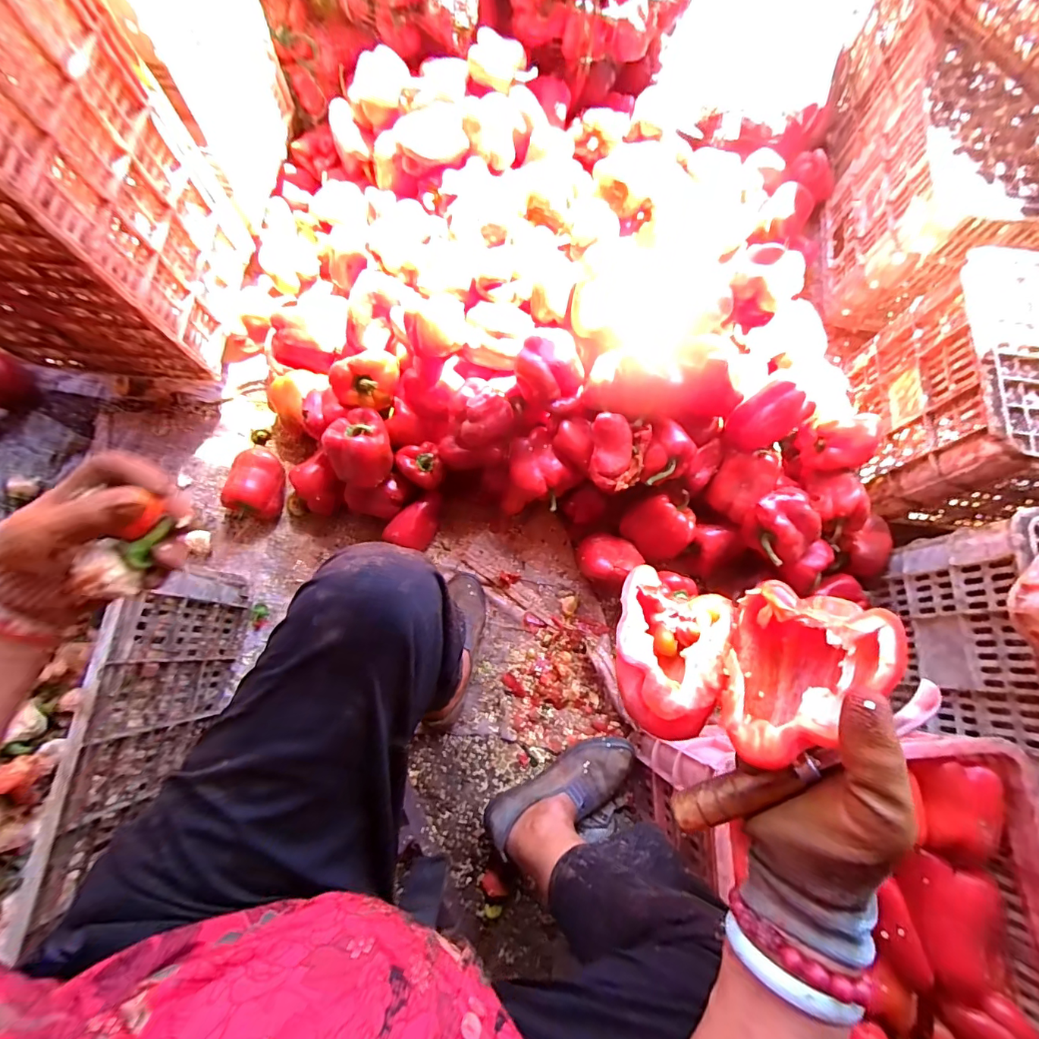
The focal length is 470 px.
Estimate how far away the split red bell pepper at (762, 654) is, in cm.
31.7
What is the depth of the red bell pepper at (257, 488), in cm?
79.6
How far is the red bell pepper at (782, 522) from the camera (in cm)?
71.7
